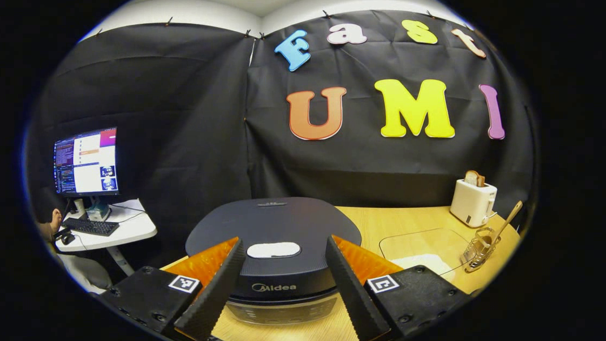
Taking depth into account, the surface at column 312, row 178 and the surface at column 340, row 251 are 69 centimetres apart.
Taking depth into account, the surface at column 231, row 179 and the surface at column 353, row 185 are 67 centimetres apart.
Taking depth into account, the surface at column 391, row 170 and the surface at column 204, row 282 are 72 centimetres apart.
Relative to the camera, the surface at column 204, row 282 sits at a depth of 7 centimetres.
